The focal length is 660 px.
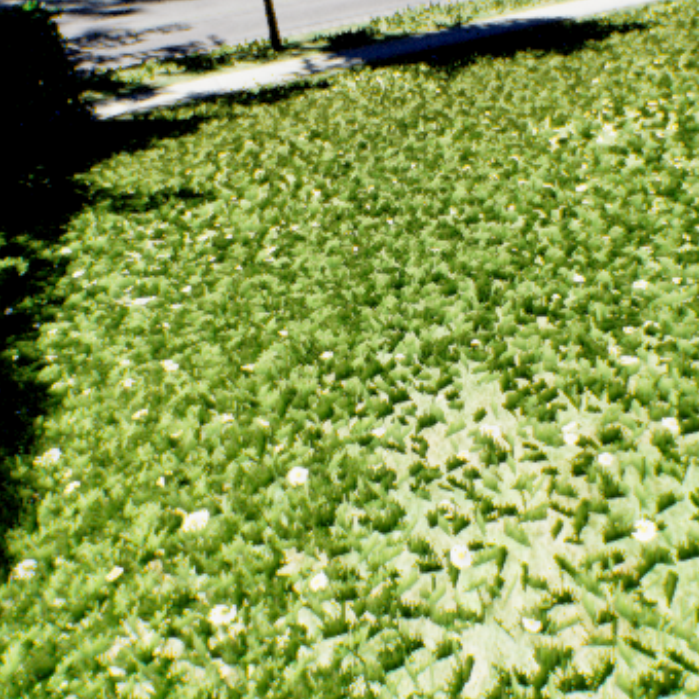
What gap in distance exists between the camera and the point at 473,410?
2965mm

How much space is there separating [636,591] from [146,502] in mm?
1861

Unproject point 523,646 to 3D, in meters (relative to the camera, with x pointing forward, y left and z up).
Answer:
(2.05, -0.53, -0.88)

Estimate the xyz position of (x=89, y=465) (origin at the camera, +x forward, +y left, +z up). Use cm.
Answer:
(316, 117, -51)

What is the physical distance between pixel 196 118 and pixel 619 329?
7.82m

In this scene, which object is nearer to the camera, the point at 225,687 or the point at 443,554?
the point at 225,687

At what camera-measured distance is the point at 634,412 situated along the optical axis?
2.71m

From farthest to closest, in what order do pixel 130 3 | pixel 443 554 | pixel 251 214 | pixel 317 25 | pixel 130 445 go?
pixel 130 3 > pixel 317 25 > pixel 251 214 > pixel 130 445 > pixel 443 554

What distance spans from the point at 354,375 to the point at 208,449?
76 cm

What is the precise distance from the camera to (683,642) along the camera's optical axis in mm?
1941

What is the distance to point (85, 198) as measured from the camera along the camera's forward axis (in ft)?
21.8

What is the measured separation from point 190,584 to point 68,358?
6.24 feet

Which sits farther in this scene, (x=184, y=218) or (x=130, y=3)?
(x=130, y=3)

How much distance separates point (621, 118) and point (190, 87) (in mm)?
7653

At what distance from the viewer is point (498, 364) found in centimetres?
307

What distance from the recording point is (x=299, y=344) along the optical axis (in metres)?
3.58

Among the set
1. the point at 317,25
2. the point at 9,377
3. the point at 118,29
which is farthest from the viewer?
the point at 118,29

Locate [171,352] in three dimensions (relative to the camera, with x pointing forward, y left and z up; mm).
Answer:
(3762, 978, 2)

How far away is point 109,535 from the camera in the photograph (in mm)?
2704

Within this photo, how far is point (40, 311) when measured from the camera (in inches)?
181

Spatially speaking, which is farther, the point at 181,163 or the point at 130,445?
the point at 181,163

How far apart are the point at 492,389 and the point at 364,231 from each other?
79.2 inches

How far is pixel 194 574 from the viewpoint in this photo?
2562 mm
